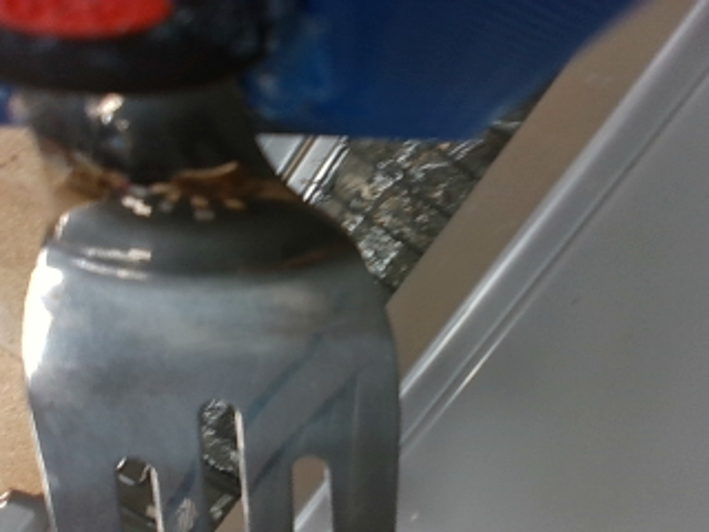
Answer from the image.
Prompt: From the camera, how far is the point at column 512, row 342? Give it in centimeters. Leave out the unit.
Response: 14.6

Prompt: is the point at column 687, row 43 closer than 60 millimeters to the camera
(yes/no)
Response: No.

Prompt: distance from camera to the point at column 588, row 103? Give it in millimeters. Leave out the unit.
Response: 137

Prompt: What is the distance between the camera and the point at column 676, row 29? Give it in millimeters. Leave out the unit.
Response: 128

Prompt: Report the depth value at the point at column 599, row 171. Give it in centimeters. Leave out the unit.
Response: 13.6

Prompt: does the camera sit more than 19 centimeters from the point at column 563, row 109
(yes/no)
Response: No.

